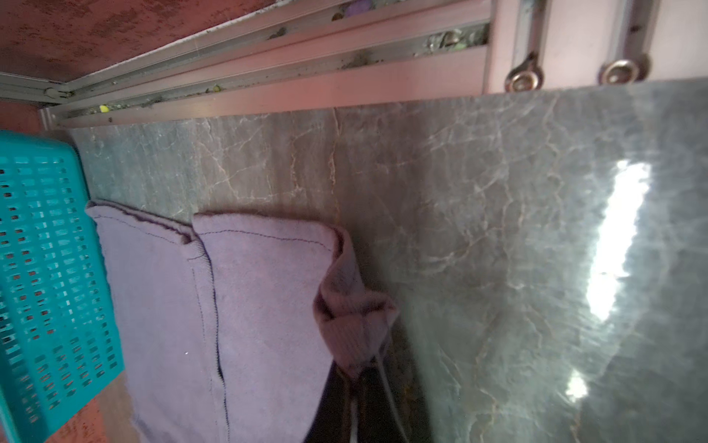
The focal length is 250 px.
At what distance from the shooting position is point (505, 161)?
94mm

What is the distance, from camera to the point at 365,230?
0.129 m

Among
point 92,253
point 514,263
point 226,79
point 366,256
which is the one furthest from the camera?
point 92,253

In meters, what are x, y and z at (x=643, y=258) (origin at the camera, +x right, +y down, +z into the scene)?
(0.096, 0.013, 0.081)

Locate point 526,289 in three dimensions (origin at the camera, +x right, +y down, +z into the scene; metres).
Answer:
(0.070, 0.028, 0.099)

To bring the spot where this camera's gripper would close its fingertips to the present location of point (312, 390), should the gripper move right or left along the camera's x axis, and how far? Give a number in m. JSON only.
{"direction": "left", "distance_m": 0.024}

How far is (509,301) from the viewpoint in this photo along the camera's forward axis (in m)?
0.102

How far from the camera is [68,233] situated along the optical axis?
0.926ft

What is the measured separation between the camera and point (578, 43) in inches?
3.59

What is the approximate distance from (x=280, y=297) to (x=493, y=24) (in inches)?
6.96

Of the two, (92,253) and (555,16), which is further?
(92,253)

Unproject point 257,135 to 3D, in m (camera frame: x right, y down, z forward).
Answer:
(-0.057, -0.046, 0.154)

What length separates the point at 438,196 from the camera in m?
0.109

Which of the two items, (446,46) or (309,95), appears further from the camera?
(309,95)

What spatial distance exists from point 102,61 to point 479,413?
1.616 ft

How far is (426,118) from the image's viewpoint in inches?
4.15

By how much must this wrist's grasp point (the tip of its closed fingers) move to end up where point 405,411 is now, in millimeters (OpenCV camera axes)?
(32, 51, 43)

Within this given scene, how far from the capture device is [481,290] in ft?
0.351

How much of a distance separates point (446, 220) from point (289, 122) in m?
0.097

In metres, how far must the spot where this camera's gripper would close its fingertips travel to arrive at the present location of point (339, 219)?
0.064

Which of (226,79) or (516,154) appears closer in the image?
(516,154)

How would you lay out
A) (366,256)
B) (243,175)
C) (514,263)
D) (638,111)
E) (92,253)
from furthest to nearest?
1. (92,253)
2. (243,175)
3. (366,256)
4. (514,263)
5. (638,111)

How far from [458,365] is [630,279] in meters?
0.072

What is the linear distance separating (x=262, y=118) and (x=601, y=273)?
17.0 cm

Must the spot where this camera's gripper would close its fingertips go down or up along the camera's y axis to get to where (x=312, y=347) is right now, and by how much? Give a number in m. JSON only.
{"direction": "down", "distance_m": 0.030}

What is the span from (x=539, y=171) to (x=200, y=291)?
0.247 m

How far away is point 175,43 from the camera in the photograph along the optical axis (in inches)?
9.82
